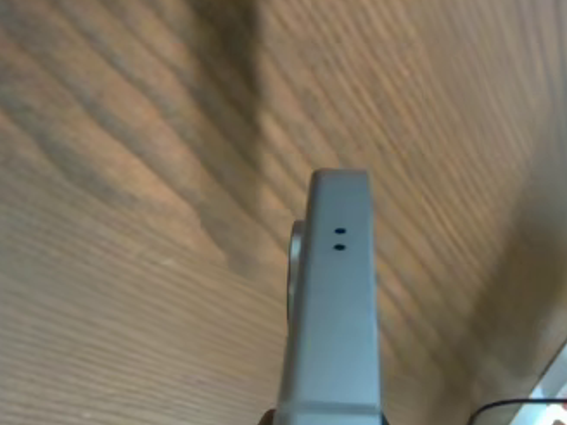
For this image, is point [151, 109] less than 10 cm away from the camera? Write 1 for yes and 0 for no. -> 0
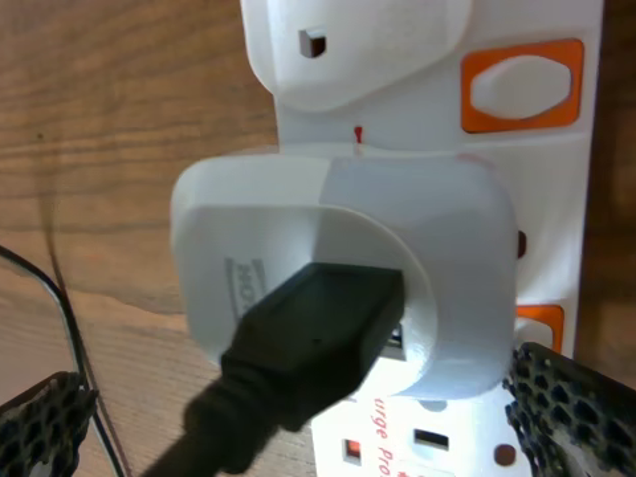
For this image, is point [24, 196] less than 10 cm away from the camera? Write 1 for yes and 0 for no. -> 0
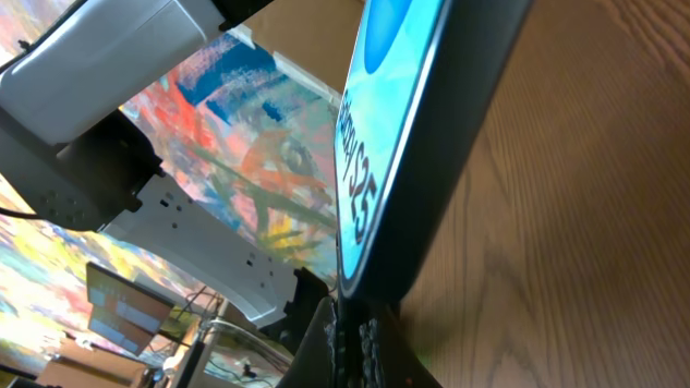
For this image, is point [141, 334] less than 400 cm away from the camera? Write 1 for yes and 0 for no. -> 1
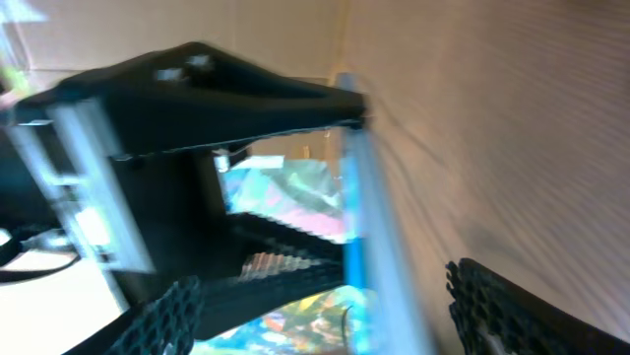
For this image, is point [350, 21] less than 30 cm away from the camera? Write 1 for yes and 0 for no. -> 0
